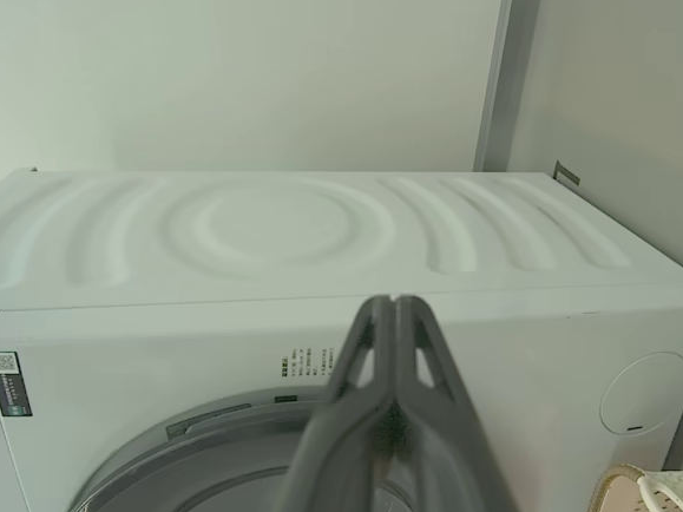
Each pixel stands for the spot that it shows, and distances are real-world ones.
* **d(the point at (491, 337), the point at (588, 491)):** 257 millimeters
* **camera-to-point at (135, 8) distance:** 714 millimeters
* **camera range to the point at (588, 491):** 587 millimeters
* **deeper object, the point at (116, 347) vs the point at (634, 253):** the point at (634, 253)
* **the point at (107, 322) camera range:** 413 millimeters
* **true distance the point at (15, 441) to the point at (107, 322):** 114 millimeters
